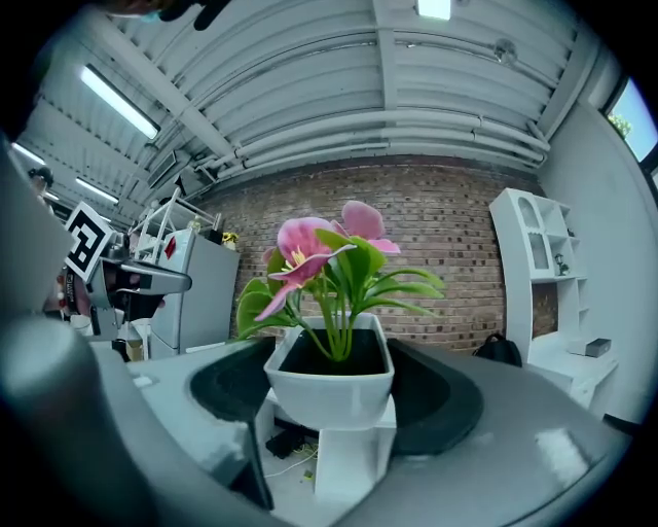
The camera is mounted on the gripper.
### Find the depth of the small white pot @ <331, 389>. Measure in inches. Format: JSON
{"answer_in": 2.4}

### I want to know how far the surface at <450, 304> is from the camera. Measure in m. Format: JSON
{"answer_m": 0.909}

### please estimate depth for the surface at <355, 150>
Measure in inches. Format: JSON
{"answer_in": 53.8}

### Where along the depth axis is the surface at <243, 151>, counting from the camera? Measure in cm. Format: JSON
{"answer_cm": 127.1}

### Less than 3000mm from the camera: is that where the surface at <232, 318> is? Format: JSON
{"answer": true}

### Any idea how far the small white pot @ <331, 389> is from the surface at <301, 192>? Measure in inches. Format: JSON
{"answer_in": 62.7}

